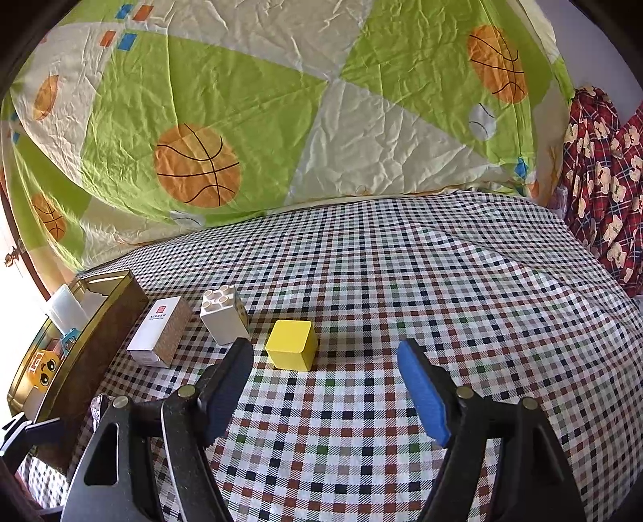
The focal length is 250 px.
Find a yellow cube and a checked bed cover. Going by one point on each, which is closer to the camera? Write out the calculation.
Yellow cube: pixel (291, 350), depth ≈ 15.7 cm
Checked bed cover: pixel (442, 321), depth ≈ 18.2 cm
Comparison: 15.7 < 18.2
Closer: yellow cube
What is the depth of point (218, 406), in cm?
7.0
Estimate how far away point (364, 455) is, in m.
0.113
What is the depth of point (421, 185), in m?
0.365
